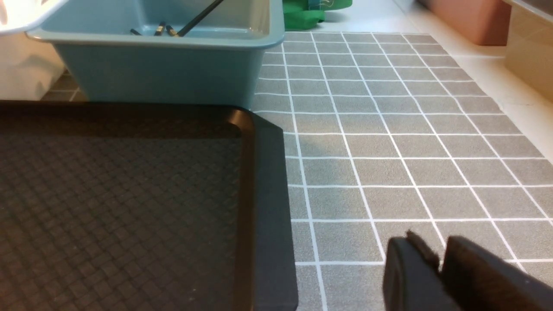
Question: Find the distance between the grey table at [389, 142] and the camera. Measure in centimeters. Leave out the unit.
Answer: 39.0

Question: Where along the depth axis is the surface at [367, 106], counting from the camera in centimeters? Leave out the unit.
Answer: 44.2

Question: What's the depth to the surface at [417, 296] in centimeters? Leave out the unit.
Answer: 8.5

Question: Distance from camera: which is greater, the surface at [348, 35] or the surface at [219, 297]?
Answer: surface at [348, 35]

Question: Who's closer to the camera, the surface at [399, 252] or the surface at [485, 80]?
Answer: surface at [399, 252]

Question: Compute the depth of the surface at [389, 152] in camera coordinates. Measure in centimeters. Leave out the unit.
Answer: 37.7

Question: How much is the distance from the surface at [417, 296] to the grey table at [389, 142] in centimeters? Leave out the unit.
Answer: 31.8

